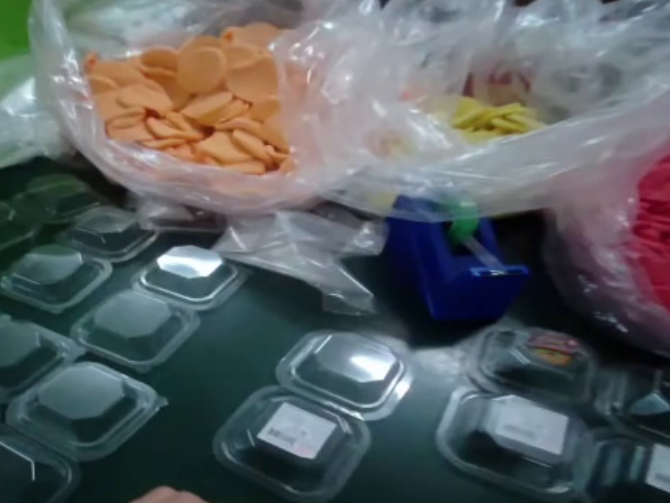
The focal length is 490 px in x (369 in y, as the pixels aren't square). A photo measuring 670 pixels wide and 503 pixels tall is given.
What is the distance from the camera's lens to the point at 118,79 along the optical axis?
0.564 metres

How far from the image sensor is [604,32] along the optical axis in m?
0.528

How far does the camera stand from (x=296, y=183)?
1.574 feet

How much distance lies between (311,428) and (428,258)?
0.731 feet

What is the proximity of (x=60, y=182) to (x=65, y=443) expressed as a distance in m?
0.377

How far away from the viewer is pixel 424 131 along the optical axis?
1.547 ft

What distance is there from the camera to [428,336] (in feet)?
1.502

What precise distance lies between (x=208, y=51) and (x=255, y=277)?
344 millimetres

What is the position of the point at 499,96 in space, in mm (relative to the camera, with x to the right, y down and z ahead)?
(162, -210, 673)

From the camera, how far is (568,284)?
49.7 cm

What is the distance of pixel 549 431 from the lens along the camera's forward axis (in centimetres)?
33.4

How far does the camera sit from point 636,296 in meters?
0.441

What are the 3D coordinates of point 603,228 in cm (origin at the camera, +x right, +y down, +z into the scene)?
(19.6, -1.5, 46.8)

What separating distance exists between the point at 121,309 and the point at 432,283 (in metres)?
0.255

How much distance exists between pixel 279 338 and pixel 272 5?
0.567 m

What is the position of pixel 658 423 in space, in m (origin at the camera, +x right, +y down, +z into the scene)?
(0.216, 0.160, 0.387)

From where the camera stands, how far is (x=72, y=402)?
263 millimetres
